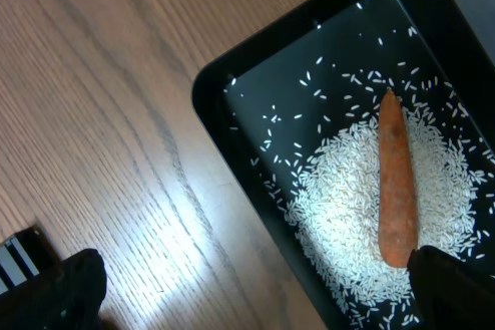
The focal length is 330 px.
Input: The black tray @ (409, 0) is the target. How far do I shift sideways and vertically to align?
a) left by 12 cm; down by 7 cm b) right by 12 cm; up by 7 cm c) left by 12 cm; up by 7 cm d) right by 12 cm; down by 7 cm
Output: b
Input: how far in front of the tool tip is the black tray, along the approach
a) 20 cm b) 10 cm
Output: a
